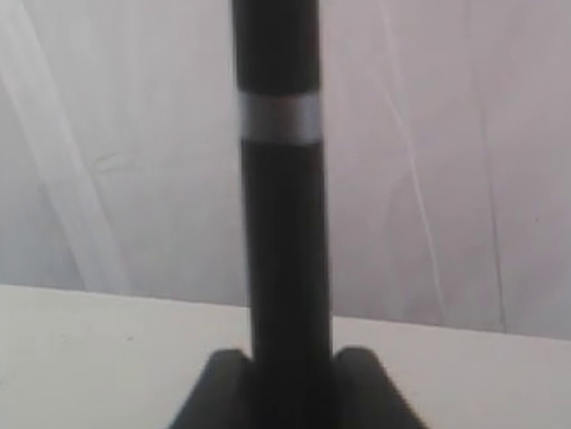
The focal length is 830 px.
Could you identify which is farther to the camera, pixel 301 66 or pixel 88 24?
pixel 88 24

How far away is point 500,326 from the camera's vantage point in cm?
64.1

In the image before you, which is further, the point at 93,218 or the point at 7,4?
the point at 93,218

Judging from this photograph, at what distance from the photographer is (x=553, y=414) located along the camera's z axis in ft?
1.472

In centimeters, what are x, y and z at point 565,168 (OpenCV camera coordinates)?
(18.5, -3.1, 55.5)

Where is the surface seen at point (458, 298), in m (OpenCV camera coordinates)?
(0.134, 0.065, 0.647)

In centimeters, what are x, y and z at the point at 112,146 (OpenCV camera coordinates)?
(-15.4, -6.1, 73.8)

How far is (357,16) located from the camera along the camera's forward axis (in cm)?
57.1

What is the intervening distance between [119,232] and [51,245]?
0.323 ft

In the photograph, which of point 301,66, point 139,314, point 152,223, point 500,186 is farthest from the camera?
point 152,223

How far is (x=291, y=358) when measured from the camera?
0.328 ft

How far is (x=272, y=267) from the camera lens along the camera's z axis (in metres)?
0.097

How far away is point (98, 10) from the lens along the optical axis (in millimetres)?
672

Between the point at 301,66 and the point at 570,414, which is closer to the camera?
the point at 301,66

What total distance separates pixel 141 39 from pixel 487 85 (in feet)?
0.918

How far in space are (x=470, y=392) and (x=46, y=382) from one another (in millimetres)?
285

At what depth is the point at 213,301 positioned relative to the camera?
771mm

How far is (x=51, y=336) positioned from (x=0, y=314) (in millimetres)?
73

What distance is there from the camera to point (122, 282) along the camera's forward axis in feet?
2.685

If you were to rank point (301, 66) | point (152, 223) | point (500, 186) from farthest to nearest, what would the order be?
point (152, 223) → point (500, 186) → point (301, 66)

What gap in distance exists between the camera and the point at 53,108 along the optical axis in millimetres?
750

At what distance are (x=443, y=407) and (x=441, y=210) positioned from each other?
0.610 feet

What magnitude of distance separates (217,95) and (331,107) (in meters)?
0.099
